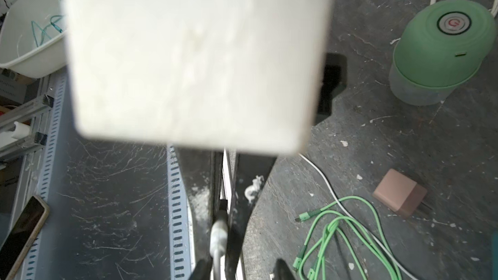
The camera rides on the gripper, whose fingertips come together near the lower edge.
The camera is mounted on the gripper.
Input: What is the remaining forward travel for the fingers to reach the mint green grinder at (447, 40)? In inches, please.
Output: 8.0 in or so.
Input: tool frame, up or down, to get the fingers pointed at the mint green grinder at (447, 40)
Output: You'd move up.
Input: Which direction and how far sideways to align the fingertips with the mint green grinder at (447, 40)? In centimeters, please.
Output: 21.5 cm to the right.
